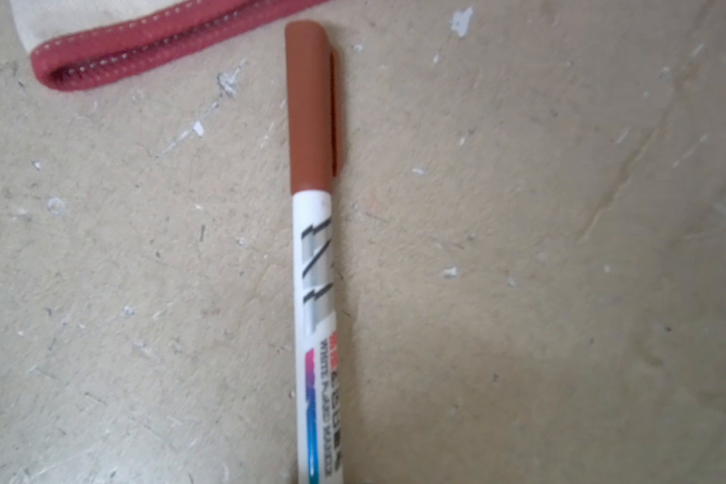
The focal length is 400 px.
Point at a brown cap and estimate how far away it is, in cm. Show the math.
Position in the image: (313, 59)
Endpoints: (311, 21), (317, 189)
Size in pixels = √((317 - 311)² + (189 - 21)²) = 168 px
True size ≈ 4.0 cm
Depth = focal length × true size / size in pixels = 400 × 4.0 / 168 = 9.5 cm
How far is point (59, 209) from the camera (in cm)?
11.0
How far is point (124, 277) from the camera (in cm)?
10.7
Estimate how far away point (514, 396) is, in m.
0.100
